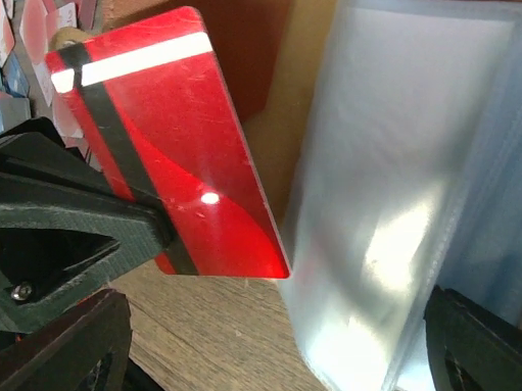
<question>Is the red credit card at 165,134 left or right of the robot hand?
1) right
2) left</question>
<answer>2</answer>
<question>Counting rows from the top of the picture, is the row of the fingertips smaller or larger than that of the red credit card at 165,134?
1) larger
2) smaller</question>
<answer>1</answer>
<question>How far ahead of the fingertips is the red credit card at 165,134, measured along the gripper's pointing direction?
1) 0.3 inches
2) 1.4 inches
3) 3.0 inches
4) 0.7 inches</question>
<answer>2</answer>
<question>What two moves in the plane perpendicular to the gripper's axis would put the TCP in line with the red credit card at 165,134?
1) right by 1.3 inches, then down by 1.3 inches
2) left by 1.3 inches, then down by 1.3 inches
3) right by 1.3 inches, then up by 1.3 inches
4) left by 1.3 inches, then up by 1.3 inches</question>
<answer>4</answer>
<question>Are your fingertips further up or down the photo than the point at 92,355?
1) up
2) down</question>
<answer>1</answer>
